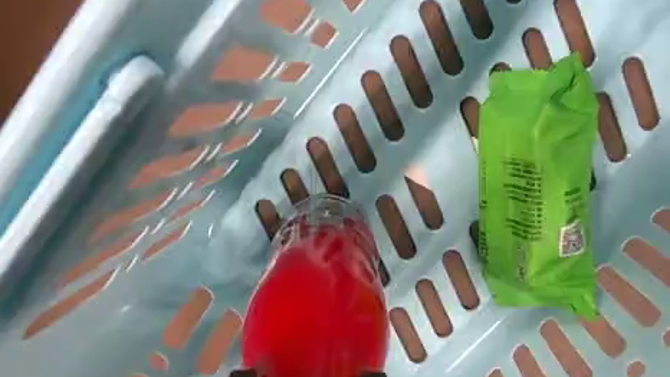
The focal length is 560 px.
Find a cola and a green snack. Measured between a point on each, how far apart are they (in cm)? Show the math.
Cola: at (312, 331), depth ≈ 15.5 cm
Green snack: at (539, 205), depth ≈ 24.0 cm
Offset in the image plane ≈ 10.0 cm
Depth offset = 24.0 - 15.5 = 8.5 cm
Distance = √(offset in the image plane² + depth offset²) = √(10.0² + 8.5²) = 13.1 cm
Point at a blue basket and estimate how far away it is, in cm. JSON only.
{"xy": [68, 150], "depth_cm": 11.2}
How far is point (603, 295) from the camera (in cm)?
26.2
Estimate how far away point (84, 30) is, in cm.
10.4
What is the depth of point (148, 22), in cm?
10.8
